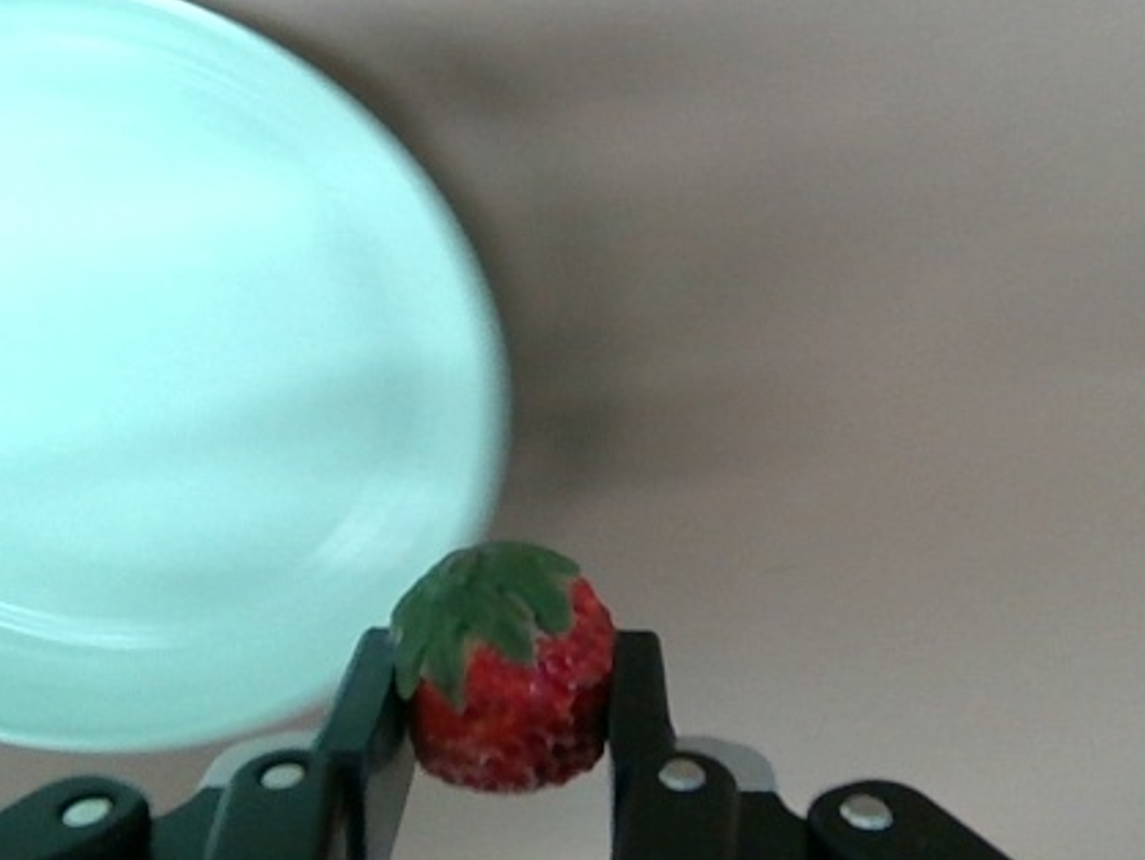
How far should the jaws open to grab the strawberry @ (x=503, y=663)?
28 mm.
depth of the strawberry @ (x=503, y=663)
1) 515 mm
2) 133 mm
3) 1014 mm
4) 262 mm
2
